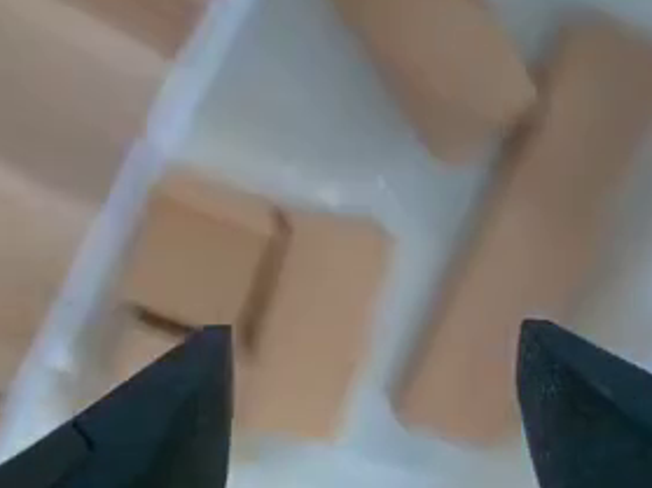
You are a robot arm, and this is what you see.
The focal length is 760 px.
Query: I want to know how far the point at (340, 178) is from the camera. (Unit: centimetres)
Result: about 20.7cm
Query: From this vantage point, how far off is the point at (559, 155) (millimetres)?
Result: about 198mm
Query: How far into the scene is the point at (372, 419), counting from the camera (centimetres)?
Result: about 22.9cm
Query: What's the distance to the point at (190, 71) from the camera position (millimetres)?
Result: about 194mm
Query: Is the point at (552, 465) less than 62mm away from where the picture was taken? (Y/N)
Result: N
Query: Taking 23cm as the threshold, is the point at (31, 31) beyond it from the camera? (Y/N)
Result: N
